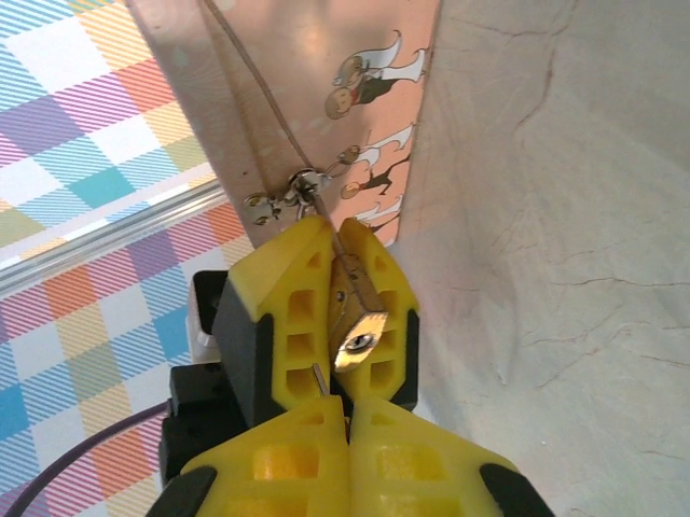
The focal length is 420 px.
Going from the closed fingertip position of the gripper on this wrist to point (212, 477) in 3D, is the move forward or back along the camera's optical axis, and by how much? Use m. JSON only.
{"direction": "back", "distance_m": 0.031}

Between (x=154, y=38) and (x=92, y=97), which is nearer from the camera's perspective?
(x=154, y=38)

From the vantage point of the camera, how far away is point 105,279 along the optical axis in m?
0.849

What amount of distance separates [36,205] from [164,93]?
312 mm

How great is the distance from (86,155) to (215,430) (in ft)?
2.254

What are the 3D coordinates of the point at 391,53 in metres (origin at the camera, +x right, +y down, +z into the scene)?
(0.017, -0.066, 0.134)

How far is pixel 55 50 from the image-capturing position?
1.708 feet

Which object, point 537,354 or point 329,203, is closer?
point 537,354

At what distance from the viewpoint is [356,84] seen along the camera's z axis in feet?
0.450

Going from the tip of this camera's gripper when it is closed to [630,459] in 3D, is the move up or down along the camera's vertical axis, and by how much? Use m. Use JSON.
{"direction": "down", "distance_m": 0.034}

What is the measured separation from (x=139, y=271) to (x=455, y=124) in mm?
837

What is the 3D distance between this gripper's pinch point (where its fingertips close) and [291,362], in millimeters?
40

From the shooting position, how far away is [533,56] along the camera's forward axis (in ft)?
0.350

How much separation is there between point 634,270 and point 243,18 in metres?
0.114

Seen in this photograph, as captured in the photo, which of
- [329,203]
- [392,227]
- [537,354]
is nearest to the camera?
[537,354]

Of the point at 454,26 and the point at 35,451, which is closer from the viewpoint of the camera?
the point at 454,26

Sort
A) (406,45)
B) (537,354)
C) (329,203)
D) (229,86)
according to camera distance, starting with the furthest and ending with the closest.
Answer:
(329,203) → (537,354) → (406,45) → (229,86)

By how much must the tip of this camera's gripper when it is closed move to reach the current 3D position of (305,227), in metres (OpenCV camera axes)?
(-0.013, -0.046, 0.047)

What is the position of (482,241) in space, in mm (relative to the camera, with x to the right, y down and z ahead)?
(59, -7, 174)

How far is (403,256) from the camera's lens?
28.4cm

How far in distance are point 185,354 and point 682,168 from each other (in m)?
0.828

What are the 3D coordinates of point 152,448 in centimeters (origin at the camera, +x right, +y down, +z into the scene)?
(-33.3, 33.6, 74.7)

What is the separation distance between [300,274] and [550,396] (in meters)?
0.125

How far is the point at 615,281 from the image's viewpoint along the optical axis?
0.377 ft

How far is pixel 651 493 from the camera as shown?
143 millimetres

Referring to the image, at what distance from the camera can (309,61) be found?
0.118 m

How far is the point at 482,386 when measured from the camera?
9.91 inches
